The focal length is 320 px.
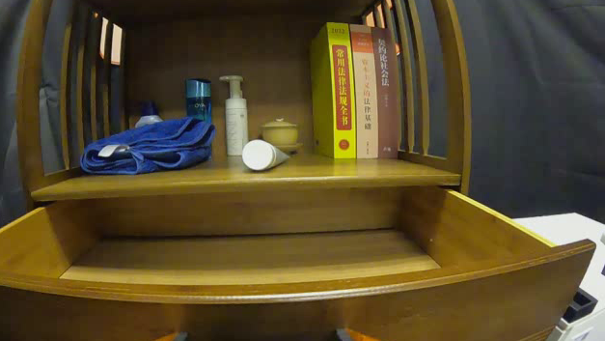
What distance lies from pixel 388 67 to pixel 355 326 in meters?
0.535

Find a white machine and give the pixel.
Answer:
(603,310)

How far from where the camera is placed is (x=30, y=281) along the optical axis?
0.380 feet

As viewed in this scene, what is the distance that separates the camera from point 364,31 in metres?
0.537

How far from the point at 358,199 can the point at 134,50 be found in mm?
635

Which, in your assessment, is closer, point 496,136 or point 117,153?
point 117,153

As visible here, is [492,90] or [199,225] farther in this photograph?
[492,90]

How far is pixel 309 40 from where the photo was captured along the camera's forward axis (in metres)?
0.693

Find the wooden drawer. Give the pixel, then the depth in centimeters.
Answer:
(258, 306), 12.7 centimeters

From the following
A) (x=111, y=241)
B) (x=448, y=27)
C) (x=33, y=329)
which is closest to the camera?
(x=33, y=329)

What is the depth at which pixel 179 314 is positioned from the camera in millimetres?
123

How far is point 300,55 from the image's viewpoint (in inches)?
27.32

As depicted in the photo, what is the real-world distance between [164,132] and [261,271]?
11.42 inches

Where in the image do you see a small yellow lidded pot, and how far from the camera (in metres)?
(280, 133), 0.633 metres

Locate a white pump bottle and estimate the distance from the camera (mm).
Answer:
[235,115], 651 mm

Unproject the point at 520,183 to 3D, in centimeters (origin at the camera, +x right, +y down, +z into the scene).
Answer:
(98.6, 2.1, 117.6)

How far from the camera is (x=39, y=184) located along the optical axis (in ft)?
1.054

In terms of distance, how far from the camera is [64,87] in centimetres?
38.4

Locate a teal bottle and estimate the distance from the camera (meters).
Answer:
(198,99), 0.620 meters

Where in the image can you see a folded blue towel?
(149,145)

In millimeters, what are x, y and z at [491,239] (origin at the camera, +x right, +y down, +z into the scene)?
(199, 72, 279)

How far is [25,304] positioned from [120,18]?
2.341ft

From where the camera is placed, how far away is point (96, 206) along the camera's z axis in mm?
446
